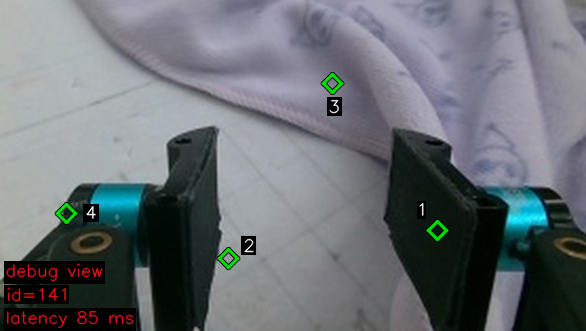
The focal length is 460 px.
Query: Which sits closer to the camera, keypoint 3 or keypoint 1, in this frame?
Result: It's keypoint 1.
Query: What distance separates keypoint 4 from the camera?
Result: Approximately 3.0 inches.
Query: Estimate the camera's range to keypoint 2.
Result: 5.3 inches from the camera.
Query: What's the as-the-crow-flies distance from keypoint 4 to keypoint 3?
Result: It comes to 4.8 inches.
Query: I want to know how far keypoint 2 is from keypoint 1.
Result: About 2.7 inches apart.
